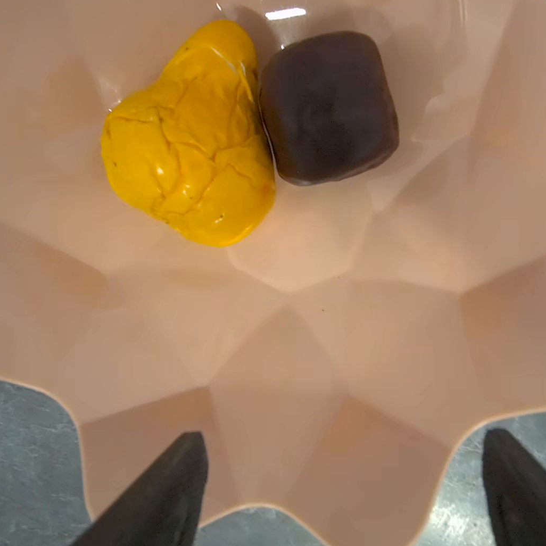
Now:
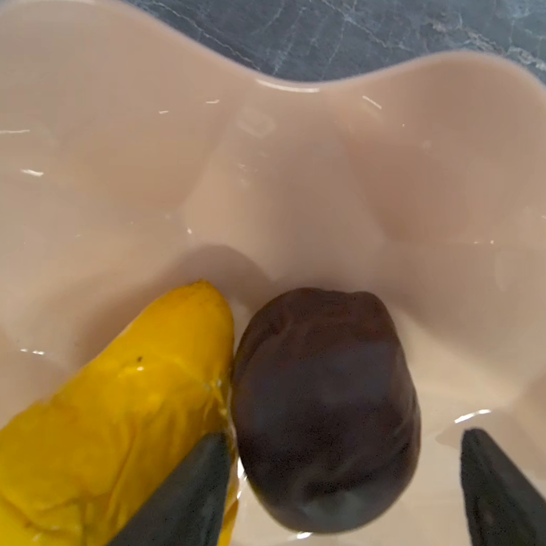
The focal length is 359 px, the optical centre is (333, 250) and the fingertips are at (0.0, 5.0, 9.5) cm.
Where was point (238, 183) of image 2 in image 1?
out of view
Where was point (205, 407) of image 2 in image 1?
[237, 90]
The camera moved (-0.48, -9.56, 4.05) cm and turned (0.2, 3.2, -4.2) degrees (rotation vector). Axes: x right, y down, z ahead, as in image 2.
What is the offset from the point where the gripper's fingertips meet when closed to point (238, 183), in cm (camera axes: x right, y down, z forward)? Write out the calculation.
In image 1: out of view, so can't triangulate
Depth ≈ 10.4 cm
Right of the camera = (x - centre x) · depth / focal length = (238 - 333) · 10.4 / 359 = -2.8 cm
Down from the camera = (y - centre y) · depth / focal length = (183 - 250) · 10.4 / 359 = -1.9 cm
Offset = (right, down, depth) - fingertips = (-2.8, -1.9, 10.4) - (0.0, 5.0, 9.5) = (-2.8, -6.9, 0.9) cm
Is that point where the fingertips would close? no
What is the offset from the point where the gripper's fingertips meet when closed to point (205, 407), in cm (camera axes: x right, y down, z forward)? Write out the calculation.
In image 1: (237, 90)
Lens distortion: small
Corrected for the turn = (237, 90) rotated by (-0.2, -3.2, 4.2) degrees = (228, 82)
Disparity in y = 82 - 407 = -325 px
Pixels from centre = 82 - 250 = -168 px
Depth = (focal length · move down - pixels from centre · move ahead) / disparity = (359 · (-9.56) - (-168) · 4.05) / (-325) = (-3432.04 - (-680.4)) / (-325) = -2751.64 / (-325) = 8.5 cm
Right of the camera ≈ -3.0 cm
Down from the camera ≈ 3.5 cm
Offset = (right, down, depth) - fingertips = (-3.0, 3.5, 8.5) - (0.0, 5.0, 9.5) = (-3.0, -1.5, -1.0) cm
Is that point where the fingertips would close? no
